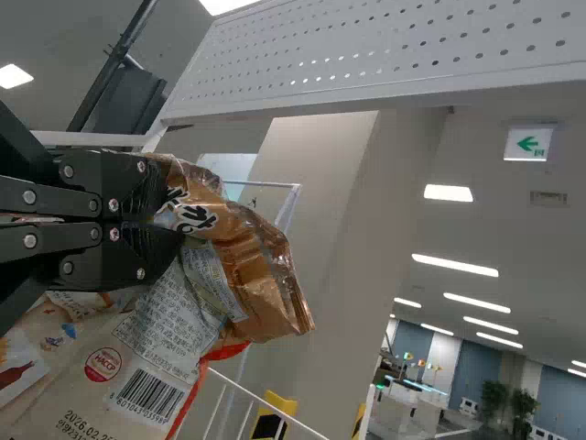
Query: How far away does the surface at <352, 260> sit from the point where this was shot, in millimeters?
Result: About 1591 millimeters from the camera.
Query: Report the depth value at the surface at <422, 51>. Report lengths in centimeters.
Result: Depth: 29.5 centimeters.
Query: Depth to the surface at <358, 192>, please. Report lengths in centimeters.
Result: Looks like 158.3 centimeters.
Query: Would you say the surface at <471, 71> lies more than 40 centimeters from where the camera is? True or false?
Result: false
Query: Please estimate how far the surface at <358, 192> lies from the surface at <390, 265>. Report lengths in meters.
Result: Somewhere around 0.526 meters.
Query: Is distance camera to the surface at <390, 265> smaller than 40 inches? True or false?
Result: false
